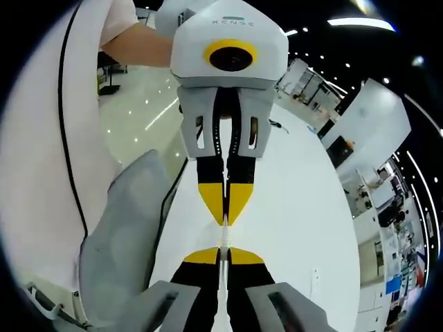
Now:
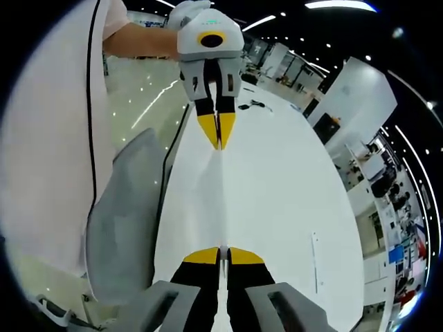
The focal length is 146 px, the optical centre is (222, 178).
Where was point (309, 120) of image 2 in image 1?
[323, 142]
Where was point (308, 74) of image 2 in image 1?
[325, 92]
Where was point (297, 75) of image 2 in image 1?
[314, 93]
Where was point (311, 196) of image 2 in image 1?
[318, 231]
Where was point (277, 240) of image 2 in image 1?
[276, 278]
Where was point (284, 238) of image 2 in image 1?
[283, 276]
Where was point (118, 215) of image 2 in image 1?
[113, 244]
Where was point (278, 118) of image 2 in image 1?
[294, 141]
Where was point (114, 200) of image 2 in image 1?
[109, 228]
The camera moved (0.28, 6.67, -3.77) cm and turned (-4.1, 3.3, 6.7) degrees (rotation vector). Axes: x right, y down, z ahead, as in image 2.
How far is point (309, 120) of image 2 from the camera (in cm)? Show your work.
Match in image 1: (323, 142)
Lens distortion: too large to triangulate
Depth ≈ 277.3 cm
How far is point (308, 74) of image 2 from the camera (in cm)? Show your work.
Match in image 1: (325, 92)
Lens distortion: too large to triangulate
Depth ≈ 435.1 cm
